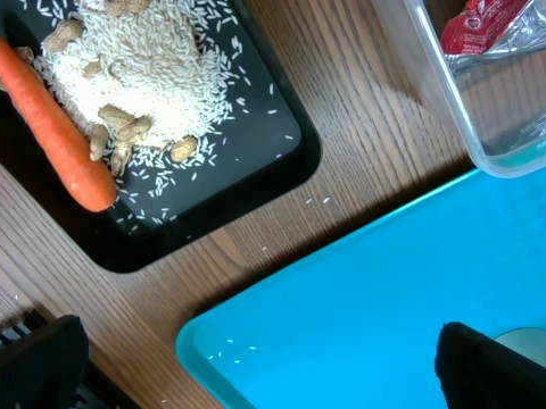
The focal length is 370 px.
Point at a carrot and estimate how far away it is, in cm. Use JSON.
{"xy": [83, 174], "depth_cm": 25.5}
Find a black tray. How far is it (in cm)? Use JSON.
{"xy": [265, 163], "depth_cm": 27.8}
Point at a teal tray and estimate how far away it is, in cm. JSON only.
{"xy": [495, 256], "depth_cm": 31.1}
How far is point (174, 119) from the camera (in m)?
0.258
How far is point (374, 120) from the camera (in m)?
0.265
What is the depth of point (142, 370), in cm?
38.4
